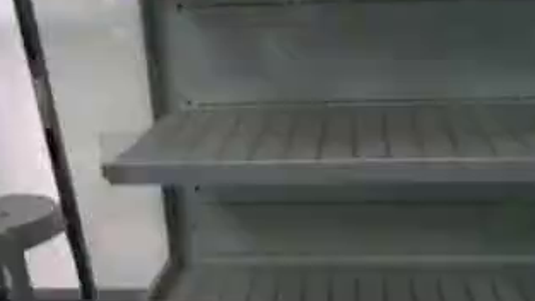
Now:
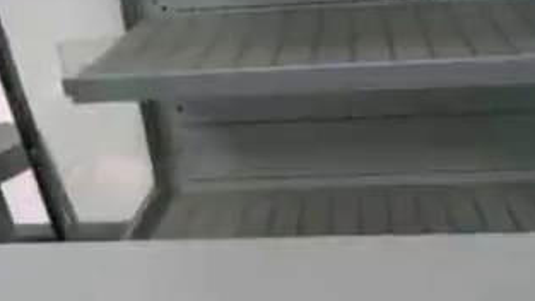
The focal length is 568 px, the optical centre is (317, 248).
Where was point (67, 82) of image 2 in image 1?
[105, 167]
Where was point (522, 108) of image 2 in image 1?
[505, 198]
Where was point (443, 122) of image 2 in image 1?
[435, 208]
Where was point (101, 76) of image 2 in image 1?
[134, 162]
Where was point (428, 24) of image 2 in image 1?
[420, 126]
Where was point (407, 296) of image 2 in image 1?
out of view
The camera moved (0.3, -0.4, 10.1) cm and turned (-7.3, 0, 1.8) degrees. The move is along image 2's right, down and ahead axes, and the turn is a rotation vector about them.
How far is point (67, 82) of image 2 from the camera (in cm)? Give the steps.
In image 1: (105, 167)
Lens distortion: small
With the camera's turn undone = (105, 167) rotated by (7.3, 0, -1.8) degrees = (96, 98)
Parallax in x = 96 - 67 = 29 px
Pixels from centre = 96 - 317 = -221 px
Depth = (focal length · move right - pixels from centre · move ahead) / parallax = (568 · 0.3 - (-221) · 10.1) / 29 = (170.4 - (-2232.1)) / 29 = 2402.5 / 29 = 82.8 cm
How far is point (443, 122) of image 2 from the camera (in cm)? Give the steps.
In image 1: (435, 208)
Lens distortion: small
With the camera's turn undone = (435, 208) rotated by (7.3, 0, -1.8) degrees = (435, 130)
Parallax in x = 435 - 443 = -8 px, too small to triangulate
Depth ≈ 116.3 cm
